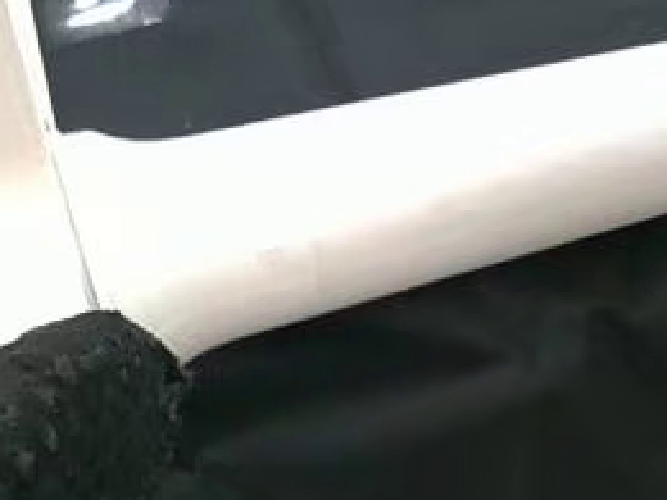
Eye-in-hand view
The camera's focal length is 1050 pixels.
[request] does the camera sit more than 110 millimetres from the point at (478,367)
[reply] Yes
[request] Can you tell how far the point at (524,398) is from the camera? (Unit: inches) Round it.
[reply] Somewhere near 8 inches.
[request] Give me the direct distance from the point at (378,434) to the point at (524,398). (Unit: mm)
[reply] Best guess: 30 millimetres.
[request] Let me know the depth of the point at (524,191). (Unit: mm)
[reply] About 194 millimetres.
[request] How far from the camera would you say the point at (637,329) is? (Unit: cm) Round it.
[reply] 21 centimetres from the camera.
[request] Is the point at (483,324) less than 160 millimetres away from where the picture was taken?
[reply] No
